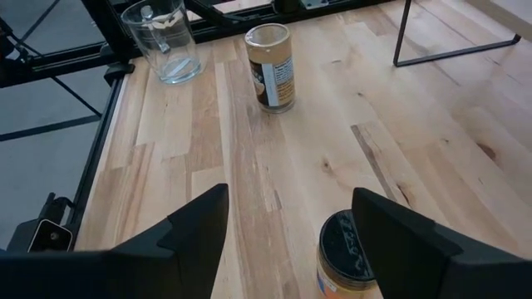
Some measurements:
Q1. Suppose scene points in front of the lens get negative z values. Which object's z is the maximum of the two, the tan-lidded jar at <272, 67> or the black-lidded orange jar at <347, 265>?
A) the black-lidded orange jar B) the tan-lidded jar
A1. A) the black-lidded orange jar

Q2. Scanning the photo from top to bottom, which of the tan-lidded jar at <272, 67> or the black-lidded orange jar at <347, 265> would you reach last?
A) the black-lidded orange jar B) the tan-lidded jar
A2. A) the black-lidded orange jar

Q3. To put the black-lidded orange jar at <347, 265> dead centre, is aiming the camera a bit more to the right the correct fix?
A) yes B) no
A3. A) yes

